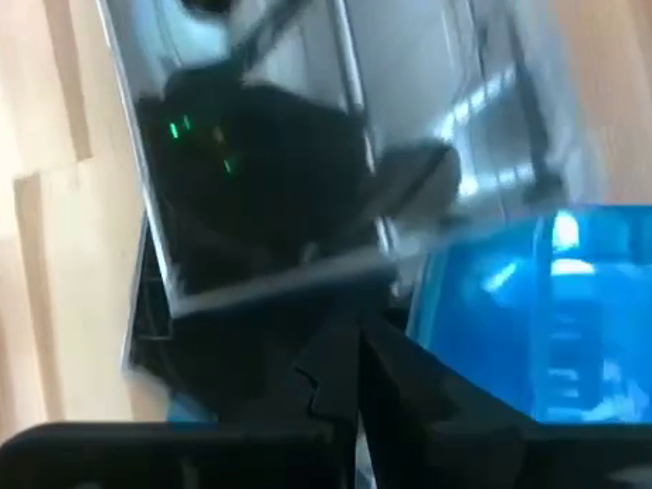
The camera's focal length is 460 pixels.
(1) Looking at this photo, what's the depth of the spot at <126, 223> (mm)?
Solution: About 197 mm.
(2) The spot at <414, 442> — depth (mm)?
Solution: Around 62 mm.
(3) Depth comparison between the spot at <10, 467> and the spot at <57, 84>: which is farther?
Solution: The spot at <57, 84> is more distant.
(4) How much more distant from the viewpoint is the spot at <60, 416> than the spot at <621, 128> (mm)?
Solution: Just about 34 mm.
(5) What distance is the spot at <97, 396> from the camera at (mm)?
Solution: About 196 mm from the camera.
